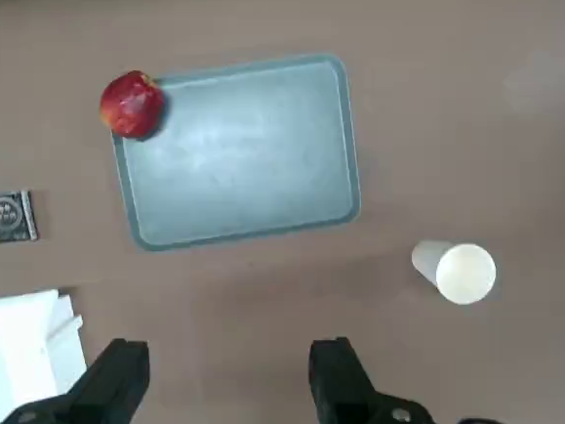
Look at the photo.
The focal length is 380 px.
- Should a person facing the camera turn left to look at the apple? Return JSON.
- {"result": "no"}
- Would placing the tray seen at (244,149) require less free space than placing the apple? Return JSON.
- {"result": "no"}
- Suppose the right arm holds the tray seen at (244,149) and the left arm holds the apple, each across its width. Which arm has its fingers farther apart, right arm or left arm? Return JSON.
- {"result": "right arm"}
